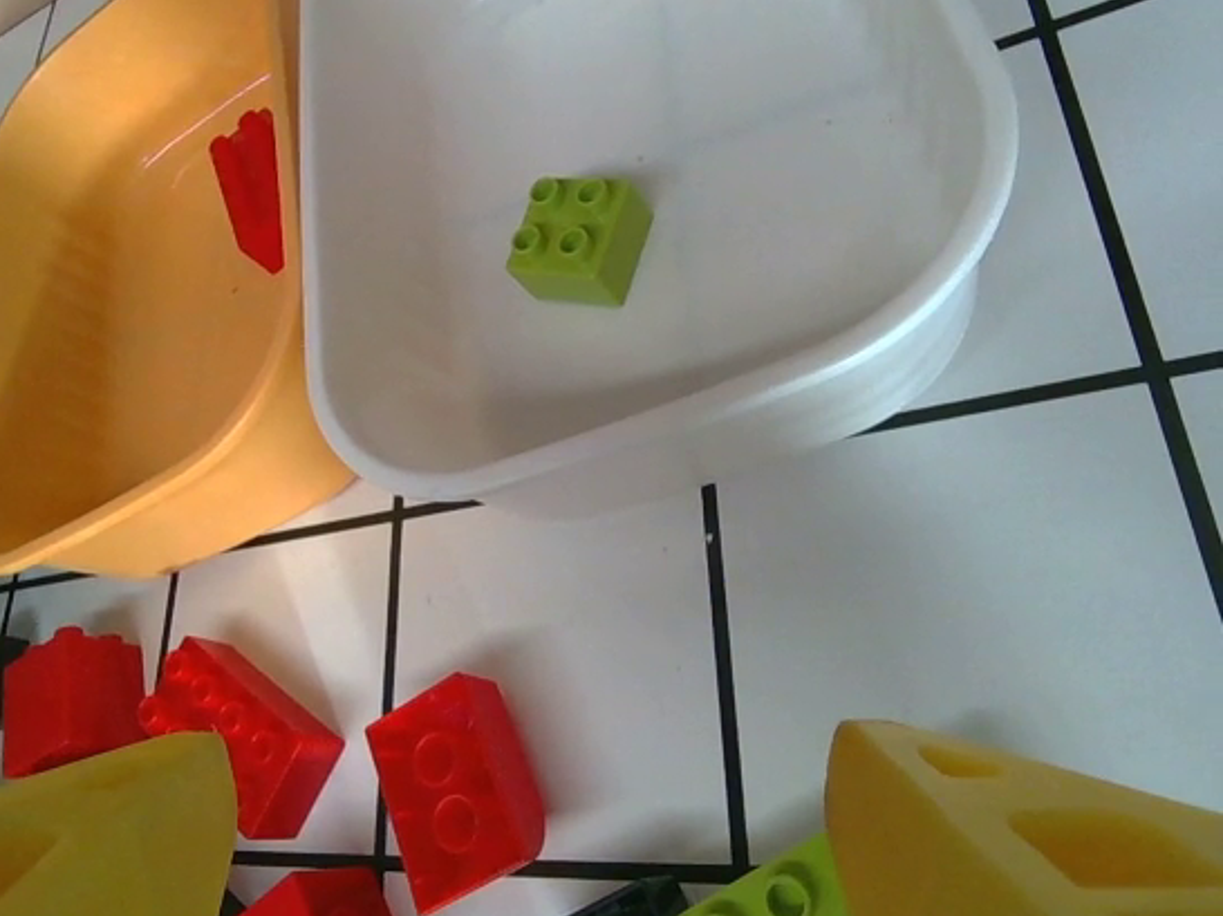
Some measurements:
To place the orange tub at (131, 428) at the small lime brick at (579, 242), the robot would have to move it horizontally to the right in the image.
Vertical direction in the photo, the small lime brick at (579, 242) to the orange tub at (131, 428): down.
